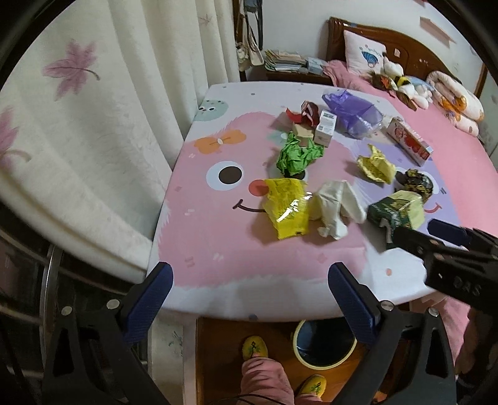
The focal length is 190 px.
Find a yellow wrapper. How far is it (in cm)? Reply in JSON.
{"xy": [286, 208], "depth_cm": 23.9}
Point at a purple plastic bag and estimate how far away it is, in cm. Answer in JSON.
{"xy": [352, 112], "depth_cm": 33.6}
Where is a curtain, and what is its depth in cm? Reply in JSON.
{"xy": [93, 125], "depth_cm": 15.1}
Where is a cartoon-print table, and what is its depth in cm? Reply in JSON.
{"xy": [202, 249], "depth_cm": 26.6}
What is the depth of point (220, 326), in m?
0.748
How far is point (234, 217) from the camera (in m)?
0.288
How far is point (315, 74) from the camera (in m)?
0.981
